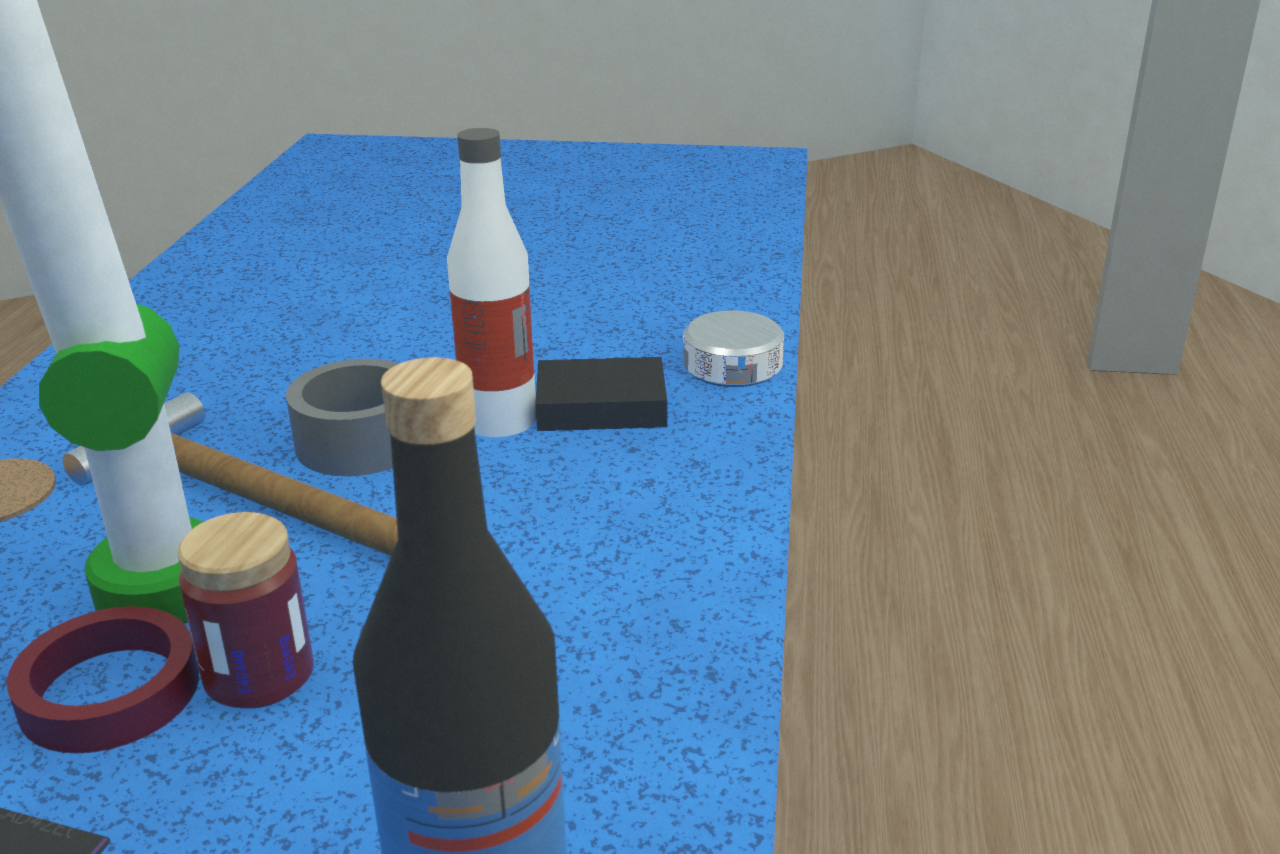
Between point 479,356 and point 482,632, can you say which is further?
point 479,356

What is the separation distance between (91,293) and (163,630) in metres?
0.201

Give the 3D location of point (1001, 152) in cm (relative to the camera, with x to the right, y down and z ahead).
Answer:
(105.0, -79.7, 372.0)

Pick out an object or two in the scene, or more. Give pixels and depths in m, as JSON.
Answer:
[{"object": "box", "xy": [601, 394], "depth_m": 1.002}]

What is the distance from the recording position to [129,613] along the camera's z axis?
76.8cm

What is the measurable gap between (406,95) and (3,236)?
102.1cm

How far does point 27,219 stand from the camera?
67.3 cm

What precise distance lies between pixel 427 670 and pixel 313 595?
39.7 cm

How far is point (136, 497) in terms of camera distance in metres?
0.761

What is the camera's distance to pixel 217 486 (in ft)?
3.029

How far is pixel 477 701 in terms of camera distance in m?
0.452

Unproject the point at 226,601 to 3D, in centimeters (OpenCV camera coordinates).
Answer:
(-22.1, 9.3, 68.5)

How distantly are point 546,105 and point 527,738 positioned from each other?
3165mm

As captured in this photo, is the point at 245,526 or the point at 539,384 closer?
the point at 245,526

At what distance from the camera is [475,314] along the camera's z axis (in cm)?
94.6

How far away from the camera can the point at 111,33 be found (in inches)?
115.00

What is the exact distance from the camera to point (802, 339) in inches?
111.80
